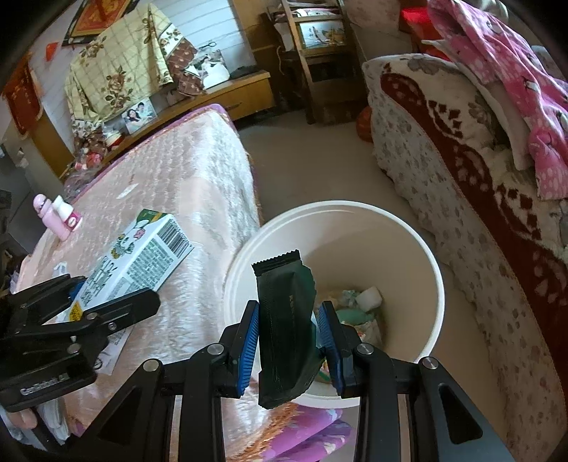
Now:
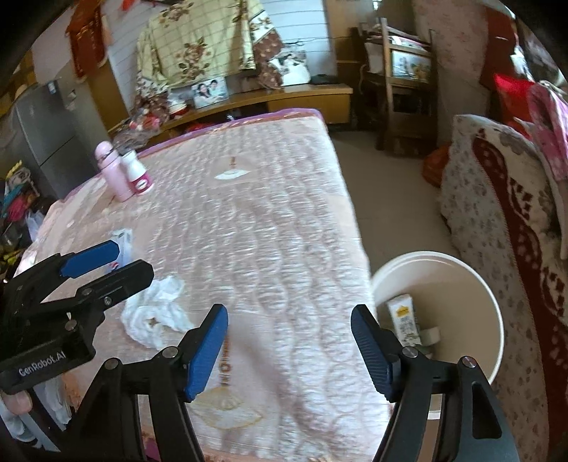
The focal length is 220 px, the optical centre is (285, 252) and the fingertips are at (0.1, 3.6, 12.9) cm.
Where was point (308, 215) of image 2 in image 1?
[162, 206]
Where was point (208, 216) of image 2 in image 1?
[105, 233]
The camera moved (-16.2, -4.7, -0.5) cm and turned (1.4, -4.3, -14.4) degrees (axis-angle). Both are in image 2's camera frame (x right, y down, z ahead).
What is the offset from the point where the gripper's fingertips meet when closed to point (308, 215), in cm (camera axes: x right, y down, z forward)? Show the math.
In image 1: (162, 206)
Lens distortion: too large to triangulate
Depth by eye ~ 28.7 cm
Right of the camera = (x - centre x) * depth / focal length = (308 - 285) * 28.7 / 220 = 3.0 cm
Down from the camera = (y - centre y) * depth / focal length = (215 - 252) * 28.7 / 220 = -4.8 cm
Offset = (right, down, depth) - fingertips = (3.0, -4.8, 28.7) - (0.1, 3.6, 12.9) = (2.9, -8.4, 15.8) cm
Between the fingers? no
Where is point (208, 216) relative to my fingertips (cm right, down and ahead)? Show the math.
In image 1: (105, 233)
Lens distortion: too large to triangulate
Depth by eye ~ 32.3 cm
Right of the camera ~ -12.1 cm
Down from the camera ~ -5.6 cm
Offset = (right, down, depth) - fingertips = (-12.1, -5.6, 32.3) - (0.1, 3.6, 12.9) = (-12.2, -9.2, 19.4) cm
Between the fingers? no
